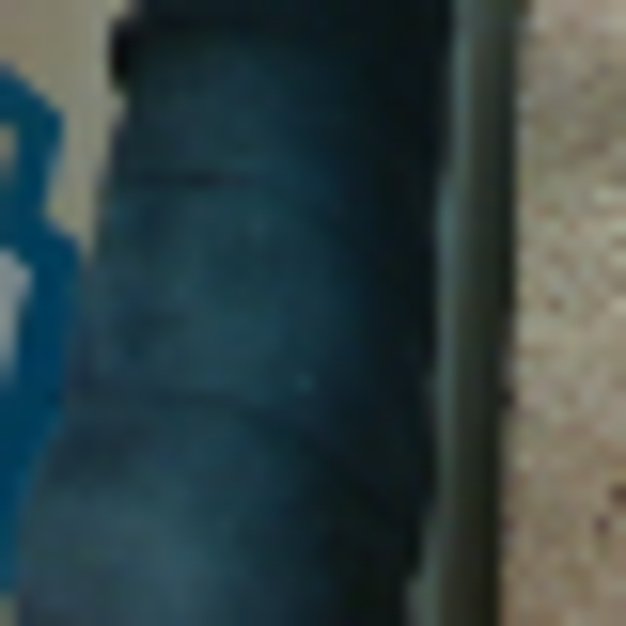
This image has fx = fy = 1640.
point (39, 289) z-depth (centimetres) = 21.6
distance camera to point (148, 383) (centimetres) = 12.6
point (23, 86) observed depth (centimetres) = 21.8
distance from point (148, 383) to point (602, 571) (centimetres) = 15.6
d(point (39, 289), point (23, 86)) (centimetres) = 2.7
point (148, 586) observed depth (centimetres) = 11.8
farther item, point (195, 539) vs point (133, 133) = point (133, 133)
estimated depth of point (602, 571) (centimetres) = 26.6
